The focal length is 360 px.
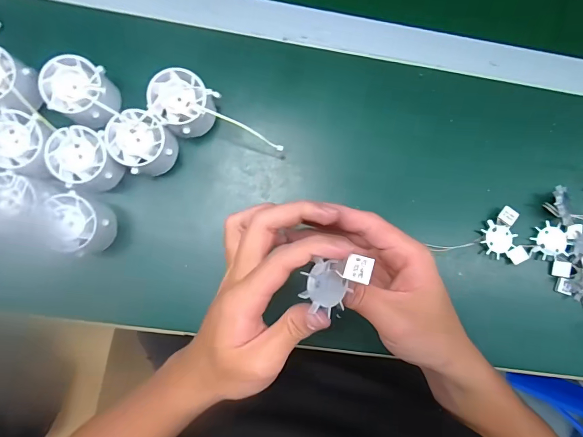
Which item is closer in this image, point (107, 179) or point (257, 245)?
point (257, 245)

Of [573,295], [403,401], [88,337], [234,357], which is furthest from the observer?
[88,337]

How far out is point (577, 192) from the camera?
352 millimetres

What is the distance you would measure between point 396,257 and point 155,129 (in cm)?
23.6

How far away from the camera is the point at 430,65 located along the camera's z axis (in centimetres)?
37.1

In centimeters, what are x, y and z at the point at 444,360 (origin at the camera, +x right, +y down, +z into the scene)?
(10.5, 9.8, 22.6)

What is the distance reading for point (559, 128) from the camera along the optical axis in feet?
1.167

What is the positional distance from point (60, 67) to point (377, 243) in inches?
12.24

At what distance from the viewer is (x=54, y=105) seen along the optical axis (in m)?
0.344

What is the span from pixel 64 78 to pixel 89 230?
0.133 metres

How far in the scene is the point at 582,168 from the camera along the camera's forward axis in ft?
1.146

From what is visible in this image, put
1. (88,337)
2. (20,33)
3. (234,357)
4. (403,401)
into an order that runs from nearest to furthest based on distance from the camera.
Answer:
(234,357) < (403,401) < (20,33) < (88,337)

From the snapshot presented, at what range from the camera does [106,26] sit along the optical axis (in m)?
0.409

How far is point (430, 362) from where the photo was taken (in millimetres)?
223

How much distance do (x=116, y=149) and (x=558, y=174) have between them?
429 mm

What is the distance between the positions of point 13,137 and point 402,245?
0.337 m

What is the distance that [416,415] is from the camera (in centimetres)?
26.9

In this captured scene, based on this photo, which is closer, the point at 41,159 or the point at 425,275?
the point at 425,275

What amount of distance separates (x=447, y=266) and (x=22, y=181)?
0.393m

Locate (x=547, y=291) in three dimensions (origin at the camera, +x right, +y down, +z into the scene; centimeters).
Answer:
(28.1, 8.0, 35.6)

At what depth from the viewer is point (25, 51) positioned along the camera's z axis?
38.1 cm

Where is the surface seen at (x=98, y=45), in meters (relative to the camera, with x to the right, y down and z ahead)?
(-0.191, -0.171, 0.410)
